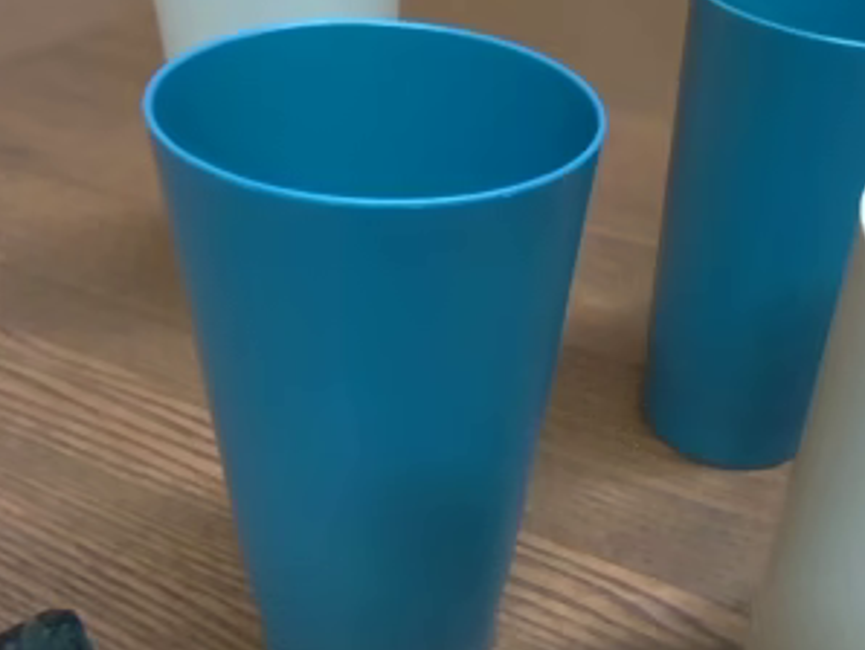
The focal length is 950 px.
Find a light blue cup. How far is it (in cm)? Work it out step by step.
Pixel: (378, 146)
Endpoints: (354, 20), (491, 638)
Apparent span = √((491 - 354)² + (638 - 20)²) = 633 px
True span ≈ 16.4 cm
Depth = focal length · true span / apparent span = 950 · 16.4 / 633 = 24.6 cm
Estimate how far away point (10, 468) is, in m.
0.315
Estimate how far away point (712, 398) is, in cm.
33.8
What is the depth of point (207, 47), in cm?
20.0
